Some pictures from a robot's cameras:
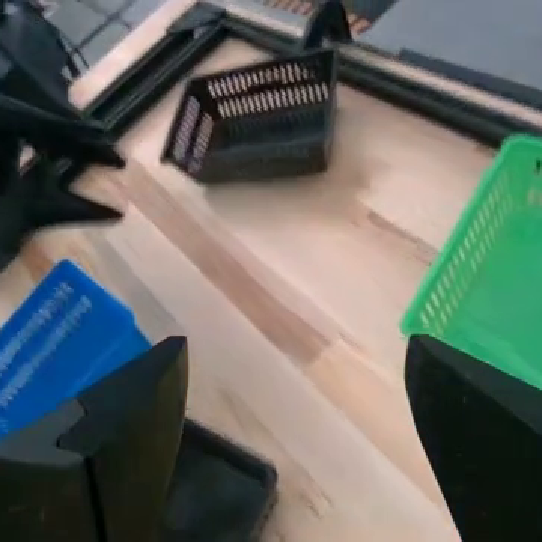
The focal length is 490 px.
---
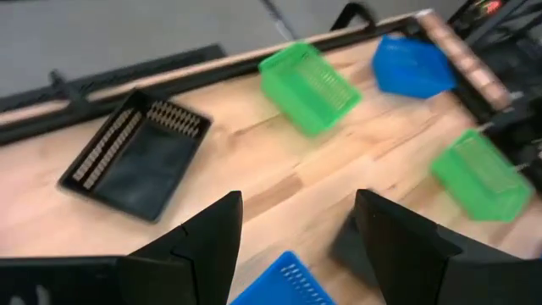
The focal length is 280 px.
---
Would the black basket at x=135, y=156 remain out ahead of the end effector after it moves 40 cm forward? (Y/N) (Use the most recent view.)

N.

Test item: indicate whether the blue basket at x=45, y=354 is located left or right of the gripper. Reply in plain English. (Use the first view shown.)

Left.

